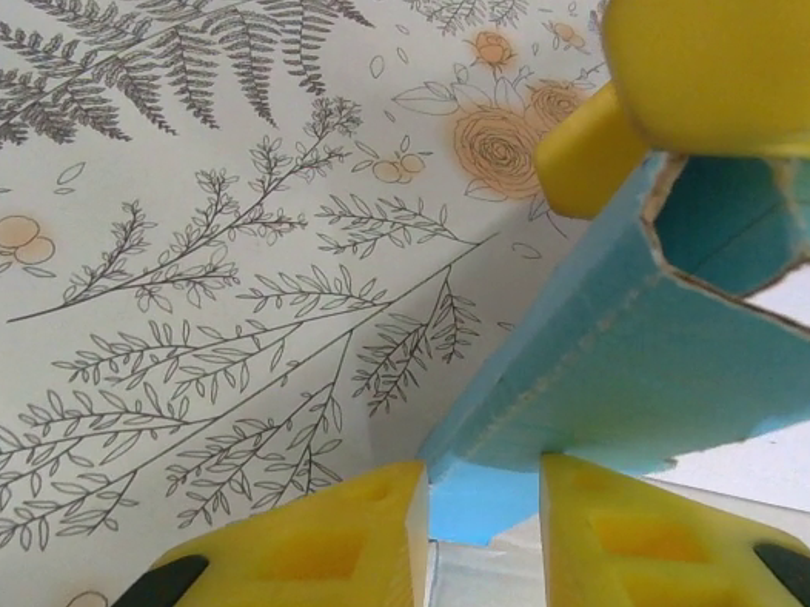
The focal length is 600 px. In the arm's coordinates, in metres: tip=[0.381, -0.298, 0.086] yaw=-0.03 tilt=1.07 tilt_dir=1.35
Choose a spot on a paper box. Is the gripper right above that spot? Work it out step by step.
Paper box: at (639, 364)
Spot straight below the gripper: (480, 485)
Gap right in the image ≈ 0.005 m
Gap up in the image ≈ 0.004 m
Image right, in the arm's axes = (cos(yaw), sin(yaw)) = (cos(-0.03), sin(-0.03)) = (1.000, -0.030)
Image up, in the arm's axes = (-sin(yaw), cos(yaw)) = (0.030, 1.000)
Move = gap right × image right + gap up × image up = 0.005 × (1.000, -0.030) + 0.004 × (0.030, 1.000) = (0.005, 0.004) m
Target = tip + move = (0.381, -0.298) + (0.005, 0.004) = (0.386, -0.294) m
Length of the move = √(0.005² + 0.004²) = 0.006 m
Lined up (within 0.02 m)? 0.006 < 0.02, so yes
